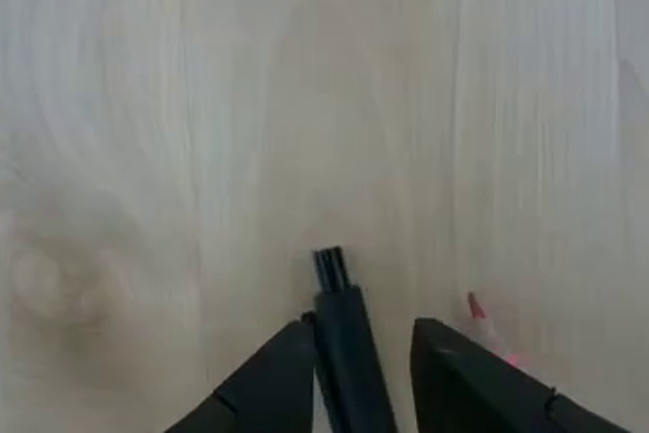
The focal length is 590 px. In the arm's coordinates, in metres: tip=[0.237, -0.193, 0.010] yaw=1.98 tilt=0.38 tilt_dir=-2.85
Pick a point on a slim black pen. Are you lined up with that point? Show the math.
Slim black pen: at (357, 399)
Going straight down, the gripper lands at: (349, 343)
Gap right in the image: about 0.002 m
Gap up in the image: about -0.012 m
Image right, in the arm's axes = (cos(yaw), sin(yaw)) = (cos(1.98), sin(1.98)) = (-0.398, 0.917)
Image up, in the arm's axes = (-sin(yaw), cos(yaw)) = (-0.917, -0.398)
Move = gap right * image right + gap up * image up = 0.002 * (-0.398, 0.917) + (-0.012) * (-0.917, -0.398) = (0.010, 0.007) m
New position = tip + move = (0.237, -0.193) + (0.010, 0.007) = (0.247, -0.186) m
Length of the move = sqrt(0.010^2 + 0.007^2) = 0.012 m
Lined up (within 0.02 m)? 0.012 < 0.02, so yes
